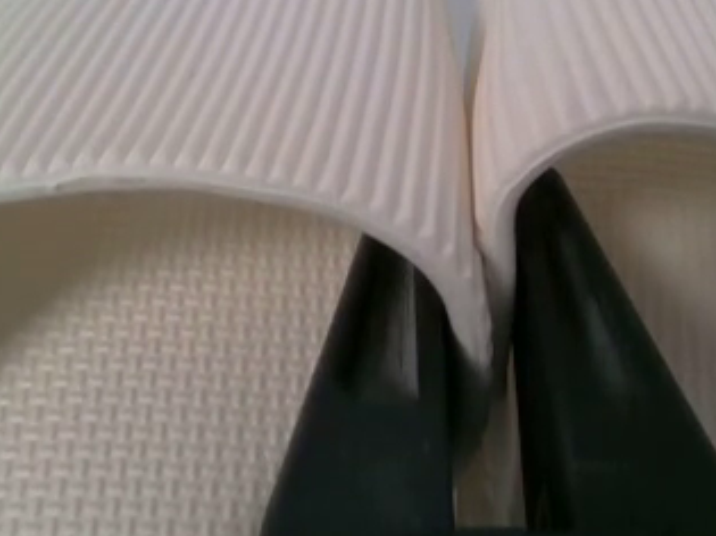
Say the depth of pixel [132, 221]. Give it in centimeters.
The camera sees pixel [132, 221] at a depth of 12.9 cm.
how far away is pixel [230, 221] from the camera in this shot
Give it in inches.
Pixel [230, 221] sits 5.0 in from the camera.
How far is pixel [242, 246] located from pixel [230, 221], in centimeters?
The segment joining pixel [242, 246] and pixel [230, 221] has a length of 0.5 cm.
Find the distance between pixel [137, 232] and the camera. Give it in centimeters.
Seen from the camera, pixel [137, 232] lies at a depth of 12.9 cm.
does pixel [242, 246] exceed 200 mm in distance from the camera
Nope.
